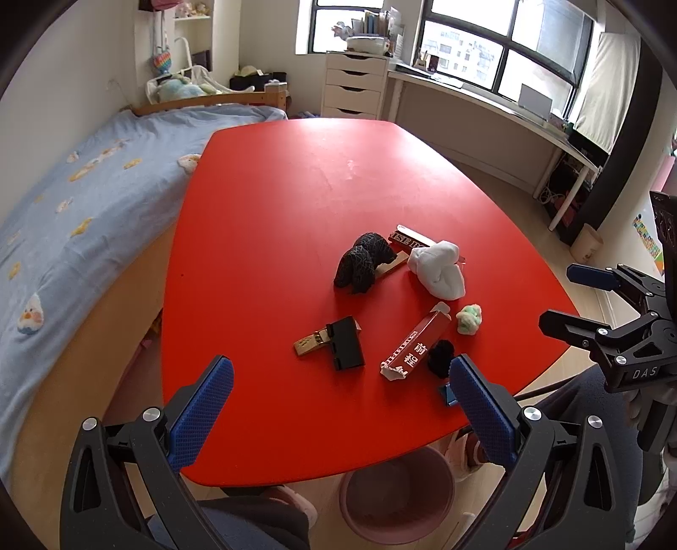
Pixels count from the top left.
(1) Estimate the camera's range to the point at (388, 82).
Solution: 43.6 in.
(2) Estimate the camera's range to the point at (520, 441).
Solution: 2.2 in.
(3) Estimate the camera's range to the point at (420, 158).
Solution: 19.4 in.
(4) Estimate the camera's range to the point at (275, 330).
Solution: 8.6 in.
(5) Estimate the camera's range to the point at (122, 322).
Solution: 17.4 in.
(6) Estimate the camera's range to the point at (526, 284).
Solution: 11.5 in.
